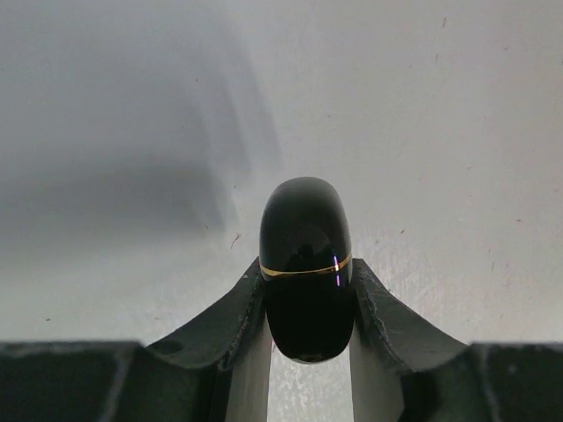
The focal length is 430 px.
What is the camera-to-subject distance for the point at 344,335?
11.7cm

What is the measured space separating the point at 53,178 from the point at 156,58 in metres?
0.043

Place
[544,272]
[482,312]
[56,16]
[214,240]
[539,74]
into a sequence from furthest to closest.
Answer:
1. [544,272]
2. [482,312]
3. [539,74]
4. [214,240]
5. [56,16]

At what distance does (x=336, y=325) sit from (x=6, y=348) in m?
0.090

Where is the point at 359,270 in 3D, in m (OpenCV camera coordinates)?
(0.023, 0.017, 0.123)

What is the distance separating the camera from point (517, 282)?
323 mm

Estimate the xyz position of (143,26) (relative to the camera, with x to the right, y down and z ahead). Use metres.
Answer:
(-0.037, -0.050, 0.119)

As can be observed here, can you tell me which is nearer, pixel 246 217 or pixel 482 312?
pixel 246 217

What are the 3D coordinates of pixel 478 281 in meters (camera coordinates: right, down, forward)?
(0.134, 0.048, 0.282)

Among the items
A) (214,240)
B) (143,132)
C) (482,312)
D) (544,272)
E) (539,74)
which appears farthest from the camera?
(544,272)

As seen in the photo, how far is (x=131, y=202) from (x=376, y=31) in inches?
4.36

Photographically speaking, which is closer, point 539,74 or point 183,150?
point 183,150

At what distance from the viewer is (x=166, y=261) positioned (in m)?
0.146

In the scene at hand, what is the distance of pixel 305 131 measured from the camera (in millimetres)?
161

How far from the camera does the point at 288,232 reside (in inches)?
4.36

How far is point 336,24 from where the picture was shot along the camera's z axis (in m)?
0.154

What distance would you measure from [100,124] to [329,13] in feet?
0.281

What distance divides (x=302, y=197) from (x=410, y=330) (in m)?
0.048

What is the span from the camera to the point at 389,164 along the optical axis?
19.3 centimetres

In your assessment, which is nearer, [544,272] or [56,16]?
[56,16]

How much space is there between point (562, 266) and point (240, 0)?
1.255 ft

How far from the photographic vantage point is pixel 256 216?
0.528ft

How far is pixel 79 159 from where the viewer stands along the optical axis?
122mm
